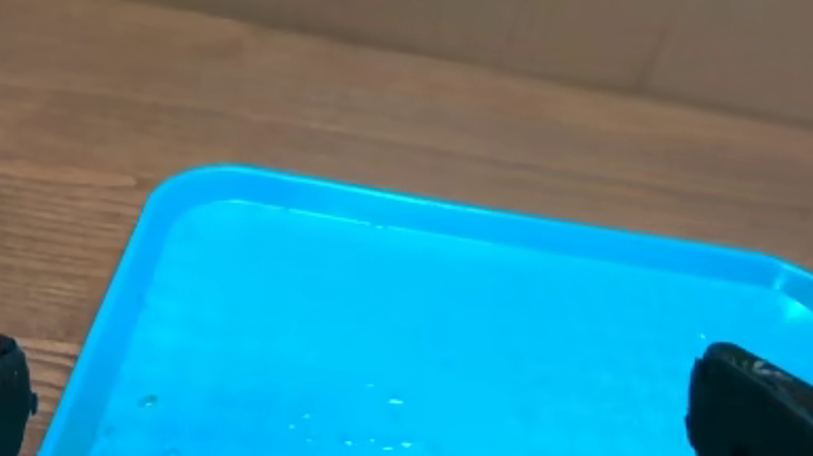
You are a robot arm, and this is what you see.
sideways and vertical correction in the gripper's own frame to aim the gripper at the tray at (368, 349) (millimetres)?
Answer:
4 millimetres right, then 155 millimetres down
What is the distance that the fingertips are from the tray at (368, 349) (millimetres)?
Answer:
227 millimetres
